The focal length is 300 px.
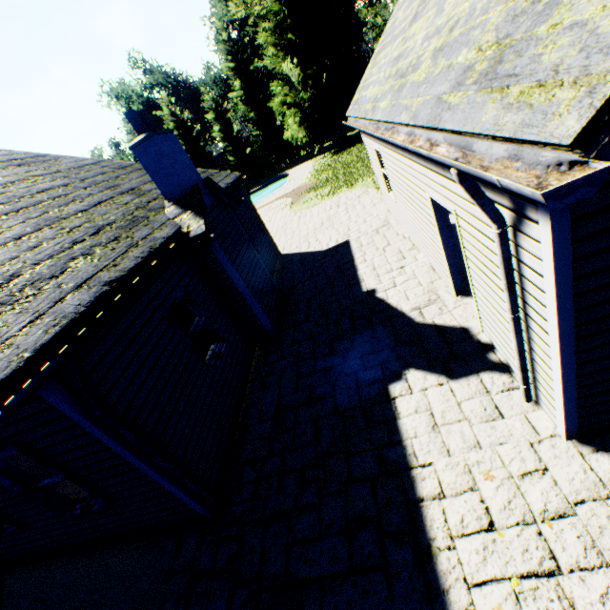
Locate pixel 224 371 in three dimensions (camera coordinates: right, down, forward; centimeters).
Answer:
(-166, 137, 630)

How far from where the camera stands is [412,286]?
7.05 metres

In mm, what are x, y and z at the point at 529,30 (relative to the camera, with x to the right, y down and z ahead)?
(1475, -1800, 2004)

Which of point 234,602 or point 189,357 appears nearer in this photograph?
point 234,602

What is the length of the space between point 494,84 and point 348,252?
8.01m

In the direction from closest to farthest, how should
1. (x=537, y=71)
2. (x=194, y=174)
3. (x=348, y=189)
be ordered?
1. (x=537, y=71)
2. (x=194, y=174)
3. (x=348, y=189)

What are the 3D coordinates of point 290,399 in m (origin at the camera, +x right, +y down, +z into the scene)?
(-0.29, 1.84, 5.93)

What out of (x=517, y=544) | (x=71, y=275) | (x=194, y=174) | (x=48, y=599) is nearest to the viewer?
(x=517, y=544)

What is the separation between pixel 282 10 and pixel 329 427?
111 ft

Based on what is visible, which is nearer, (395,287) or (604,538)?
(604,538)

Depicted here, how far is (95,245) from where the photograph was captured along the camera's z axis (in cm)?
495

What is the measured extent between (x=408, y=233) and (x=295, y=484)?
7317 millimetres

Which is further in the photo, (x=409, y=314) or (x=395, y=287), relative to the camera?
(x=395, y=287)

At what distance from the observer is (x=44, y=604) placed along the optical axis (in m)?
4.81

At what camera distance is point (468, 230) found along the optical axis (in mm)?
3867

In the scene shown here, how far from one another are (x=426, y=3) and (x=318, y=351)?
672 cm

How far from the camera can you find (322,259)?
419 inches

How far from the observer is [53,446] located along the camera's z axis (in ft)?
12.4

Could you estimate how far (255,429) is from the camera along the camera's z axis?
5.73m

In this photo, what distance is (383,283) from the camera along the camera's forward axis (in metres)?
7.69

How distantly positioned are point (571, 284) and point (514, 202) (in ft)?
2.58

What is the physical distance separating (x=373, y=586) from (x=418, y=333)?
3.82 metres

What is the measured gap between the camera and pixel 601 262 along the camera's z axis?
2305mm
